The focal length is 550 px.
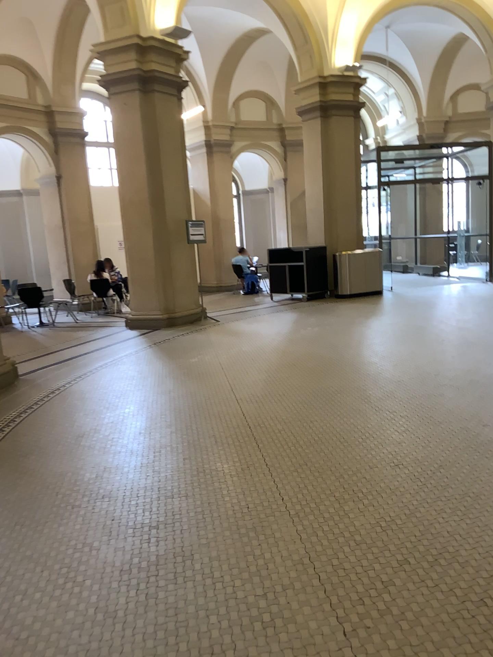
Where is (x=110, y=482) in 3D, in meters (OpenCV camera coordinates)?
(-0.83, 0.94, 3.31)

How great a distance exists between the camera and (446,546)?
2.40 m

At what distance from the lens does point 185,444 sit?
3.84 meters

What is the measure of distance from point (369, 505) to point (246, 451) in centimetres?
105

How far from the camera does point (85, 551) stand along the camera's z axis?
2.57 metres

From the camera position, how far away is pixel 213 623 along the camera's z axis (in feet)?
6.66

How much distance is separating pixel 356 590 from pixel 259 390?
2885 millimetres

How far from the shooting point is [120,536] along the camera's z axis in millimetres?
2680

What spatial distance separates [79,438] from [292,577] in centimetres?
235

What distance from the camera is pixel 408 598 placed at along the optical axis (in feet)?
6.87

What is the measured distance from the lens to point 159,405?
4.75 m

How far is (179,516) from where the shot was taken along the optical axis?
284cm

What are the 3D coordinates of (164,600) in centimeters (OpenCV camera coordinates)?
(-33, 109, 218)

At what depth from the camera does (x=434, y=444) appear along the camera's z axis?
11.6ft

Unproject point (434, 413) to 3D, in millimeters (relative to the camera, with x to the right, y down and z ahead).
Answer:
(1410, 656, 4133)

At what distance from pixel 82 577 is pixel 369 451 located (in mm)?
1888
